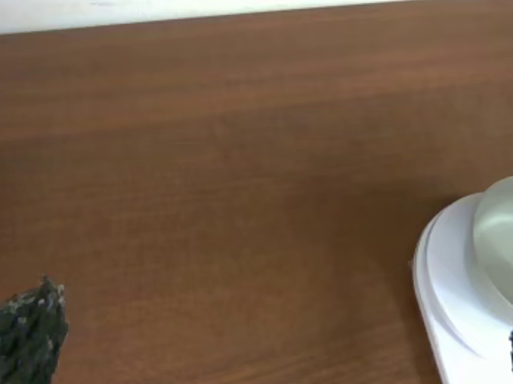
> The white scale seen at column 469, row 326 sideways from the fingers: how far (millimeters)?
125 mm right
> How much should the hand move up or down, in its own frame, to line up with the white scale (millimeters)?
197 mm down
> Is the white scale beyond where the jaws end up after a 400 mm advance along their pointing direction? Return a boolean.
false
